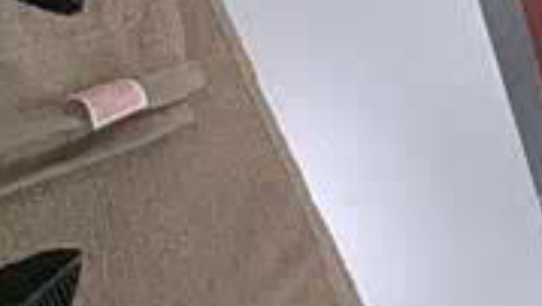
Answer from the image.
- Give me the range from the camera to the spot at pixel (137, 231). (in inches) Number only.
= 12.4
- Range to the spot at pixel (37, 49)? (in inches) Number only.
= 11.0
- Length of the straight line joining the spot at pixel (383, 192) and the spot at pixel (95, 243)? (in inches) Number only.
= 8.0
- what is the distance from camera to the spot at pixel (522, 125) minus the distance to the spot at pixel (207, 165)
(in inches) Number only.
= 70.1
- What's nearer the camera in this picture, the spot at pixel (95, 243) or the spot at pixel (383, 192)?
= spot at pixel (95, 243)
